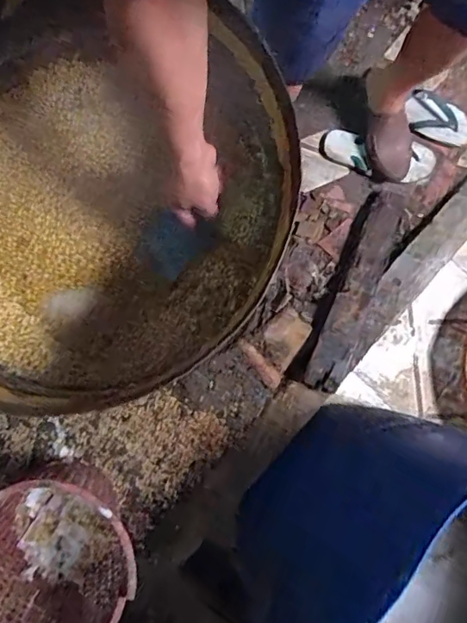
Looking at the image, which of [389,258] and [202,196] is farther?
[389,258]

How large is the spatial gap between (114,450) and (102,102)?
28.95 inches

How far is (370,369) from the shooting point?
1.36m

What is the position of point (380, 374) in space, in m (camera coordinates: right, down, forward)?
(0.368, 0.146, 1.363)

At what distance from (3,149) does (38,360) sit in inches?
15.08

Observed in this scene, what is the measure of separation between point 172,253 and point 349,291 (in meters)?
0.49

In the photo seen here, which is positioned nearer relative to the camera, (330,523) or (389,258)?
(330,523)

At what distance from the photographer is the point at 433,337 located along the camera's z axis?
1.37m

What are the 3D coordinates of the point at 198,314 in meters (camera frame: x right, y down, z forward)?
(-0.056, 0.001, 0.751)

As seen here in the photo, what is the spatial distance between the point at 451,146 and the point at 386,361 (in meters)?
0.57

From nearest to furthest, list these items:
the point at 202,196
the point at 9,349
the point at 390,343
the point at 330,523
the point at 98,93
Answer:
the point at 202,196 < the point at 9,349 < the point at 98,93 < the point at 330,523 < the point at 390,343

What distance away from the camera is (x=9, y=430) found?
42.59 inches

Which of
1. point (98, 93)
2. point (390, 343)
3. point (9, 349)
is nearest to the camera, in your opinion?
point (9, 349)

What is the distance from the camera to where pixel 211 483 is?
1.14 metres

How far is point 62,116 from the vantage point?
81.5cm

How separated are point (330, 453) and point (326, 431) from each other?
48 mm

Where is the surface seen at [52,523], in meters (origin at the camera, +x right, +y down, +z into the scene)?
(-0.384, 0.431, 1.073)

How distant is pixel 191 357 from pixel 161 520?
1.704 ft

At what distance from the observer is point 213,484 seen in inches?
45.05

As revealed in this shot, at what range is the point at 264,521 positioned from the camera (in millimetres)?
1056

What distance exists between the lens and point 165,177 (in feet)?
2.74

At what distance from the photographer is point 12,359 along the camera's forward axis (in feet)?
2.35

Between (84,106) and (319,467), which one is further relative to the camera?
(319,467)
